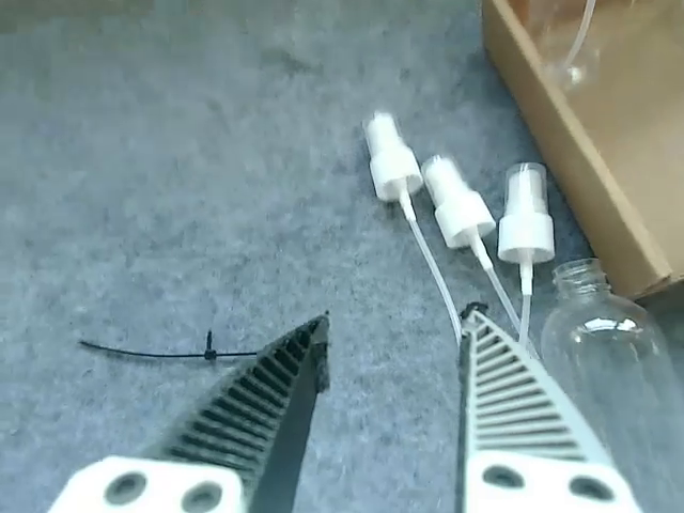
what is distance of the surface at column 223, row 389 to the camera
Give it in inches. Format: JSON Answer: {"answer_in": 4.0}
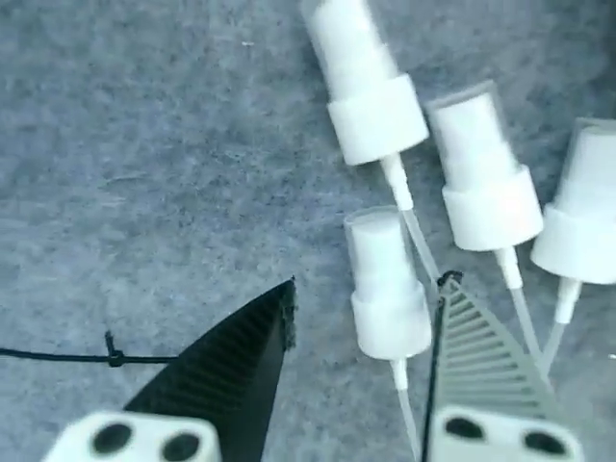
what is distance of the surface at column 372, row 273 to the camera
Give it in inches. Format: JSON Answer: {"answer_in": 4.9}
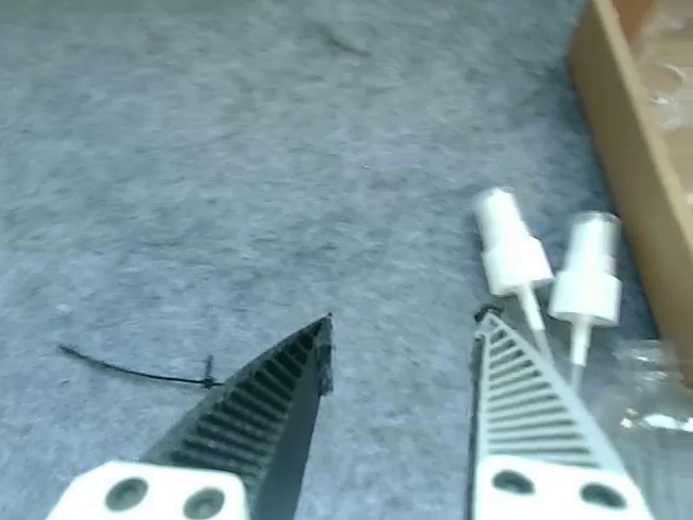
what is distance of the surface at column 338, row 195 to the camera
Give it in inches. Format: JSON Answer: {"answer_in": 8.7}
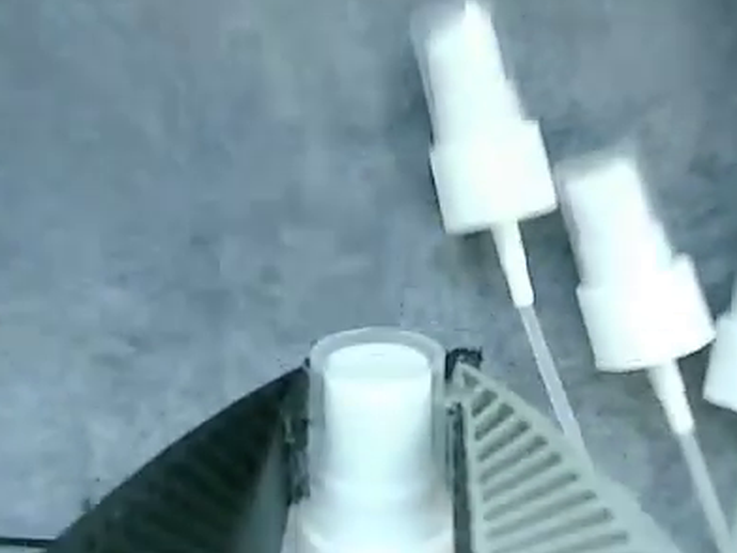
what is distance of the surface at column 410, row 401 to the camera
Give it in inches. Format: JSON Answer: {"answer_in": 5.1}
